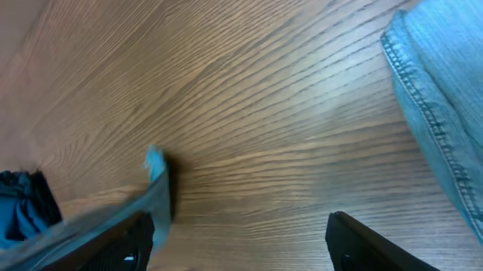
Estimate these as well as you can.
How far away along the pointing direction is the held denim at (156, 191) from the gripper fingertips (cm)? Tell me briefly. 23.9cm more.
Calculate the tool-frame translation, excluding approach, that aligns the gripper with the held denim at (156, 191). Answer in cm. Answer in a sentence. It's 13.1cm left and 16.9cm down.
